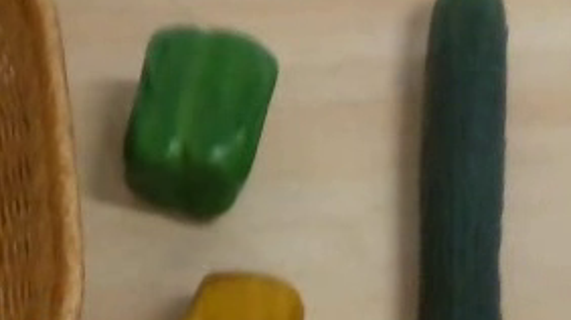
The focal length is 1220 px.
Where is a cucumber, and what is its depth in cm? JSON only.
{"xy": [462, 140], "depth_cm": 57.1}
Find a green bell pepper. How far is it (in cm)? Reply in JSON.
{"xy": [207, 86], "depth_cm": 55.3}
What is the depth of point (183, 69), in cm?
55.8
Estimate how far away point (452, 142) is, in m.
0.573
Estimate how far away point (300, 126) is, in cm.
61.6
